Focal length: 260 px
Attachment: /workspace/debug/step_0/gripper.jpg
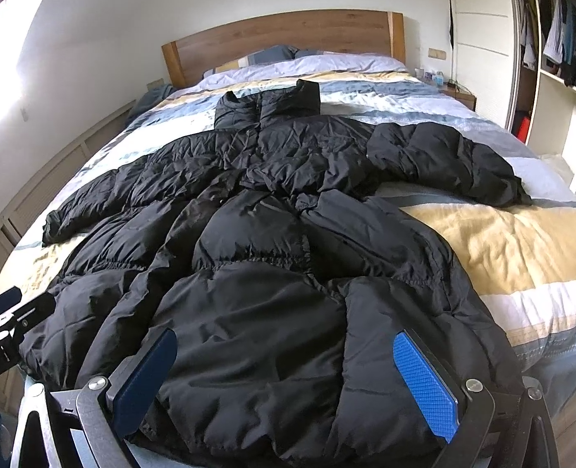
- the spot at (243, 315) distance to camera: 17.3 centimeters
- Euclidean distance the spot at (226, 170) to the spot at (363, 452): 41.5 centimeters
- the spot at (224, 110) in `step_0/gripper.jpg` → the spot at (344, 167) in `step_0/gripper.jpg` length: 48.5 centimeters
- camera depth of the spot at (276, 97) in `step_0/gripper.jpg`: 59.4 centimeters
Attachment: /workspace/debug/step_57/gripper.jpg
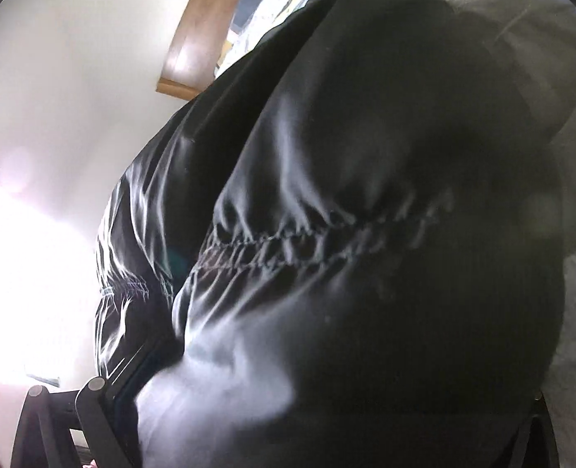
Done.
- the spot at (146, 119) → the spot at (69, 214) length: 96.2 centimeters
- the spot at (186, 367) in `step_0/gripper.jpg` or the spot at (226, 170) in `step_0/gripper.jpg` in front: the spot at (186, 367) in `step_0/gripper.jpg`
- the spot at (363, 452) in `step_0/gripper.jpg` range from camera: 8.4 centimeters
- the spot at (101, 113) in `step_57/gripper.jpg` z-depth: 154.0 centimeters
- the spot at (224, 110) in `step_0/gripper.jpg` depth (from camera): 65.0 centimeters
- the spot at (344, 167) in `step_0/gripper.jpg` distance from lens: 33.3 centimeters
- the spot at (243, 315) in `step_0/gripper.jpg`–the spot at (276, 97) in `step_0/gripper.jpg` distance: 59.0 centimeters
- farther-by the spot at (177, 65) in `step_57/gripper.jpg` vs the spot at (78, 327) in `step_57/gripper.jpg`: 22.1 centimeters
